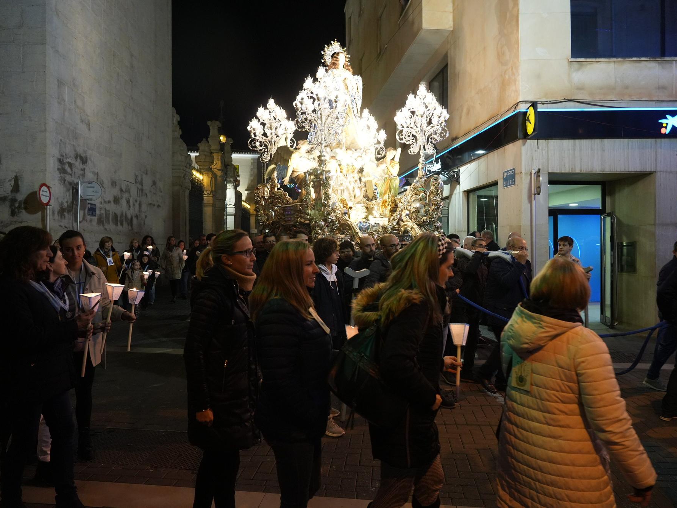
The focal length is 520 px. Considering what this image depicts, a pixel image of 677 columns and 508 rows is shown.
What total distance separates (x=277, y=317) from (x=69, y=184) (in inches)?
480

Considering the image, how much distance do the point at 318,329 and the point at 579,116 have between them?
1018cm

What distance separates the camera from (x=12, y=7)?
11.7 m

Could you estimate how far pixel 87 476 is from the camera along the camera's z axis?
407 cm

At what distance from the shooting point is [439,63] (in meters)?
18.3

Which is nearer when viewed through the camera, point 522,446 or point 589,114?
point 522,446

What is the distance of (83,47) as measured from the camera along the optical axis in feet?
44.9

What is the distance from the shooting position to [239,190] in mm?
48236

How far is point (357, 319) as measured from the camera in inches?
107

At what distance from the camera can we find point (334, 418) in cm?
548

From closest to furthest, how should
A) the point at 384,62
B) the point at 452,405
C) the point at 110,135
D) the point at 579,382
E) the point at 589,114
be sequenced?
the point at 579,382
the point at 452,405
the point at 589,114
the point at 110,135
the point at 384,62

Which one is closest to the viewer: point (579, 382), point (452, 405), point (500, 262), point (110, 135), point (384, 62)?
point (579, 382)

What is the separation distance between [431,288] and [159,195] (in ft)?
61.4

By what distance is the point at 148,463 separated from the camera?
4.30 meters

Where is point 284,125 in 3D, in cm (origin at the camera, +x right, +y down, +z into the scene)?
(-168, -403, 1634)

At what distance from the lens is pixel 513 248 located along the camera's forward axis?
651cm

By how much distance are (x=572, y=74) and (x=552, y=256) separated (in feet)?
13.5

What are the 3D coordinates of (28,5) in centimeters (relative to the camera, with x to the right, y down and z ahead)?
(-696, -560, 1177)

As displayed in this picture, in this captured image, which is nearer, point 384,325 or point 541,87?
point 384,325

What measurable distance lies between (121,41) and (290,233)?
28.1 ft

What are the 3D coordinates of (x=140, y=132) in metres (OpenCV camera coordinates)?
(-6.81, -4.20, 18.00)

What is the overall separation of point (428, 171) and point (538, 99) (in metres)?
5.13

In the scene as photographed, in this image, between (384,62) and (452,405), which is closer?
(452,405)
